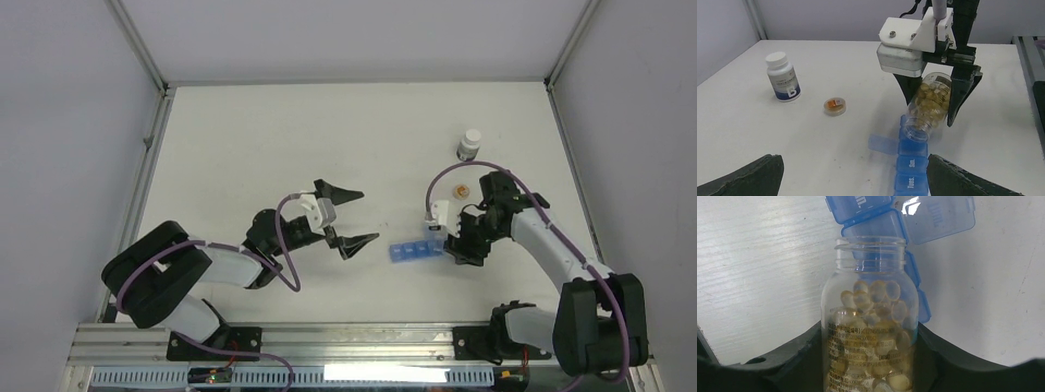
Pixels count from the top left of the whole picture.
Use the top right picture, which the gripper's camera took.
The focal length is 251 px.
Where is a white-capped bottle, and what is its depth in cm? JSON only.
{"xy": [783, 77], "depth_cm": 46.4}
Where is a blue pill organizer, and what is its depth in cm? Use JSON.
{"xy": [911, 186], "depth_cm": 29.2}
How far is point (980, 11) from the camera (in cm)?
58.0
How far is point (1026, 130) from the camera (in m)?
0.364
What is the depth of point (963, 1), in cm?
26.7
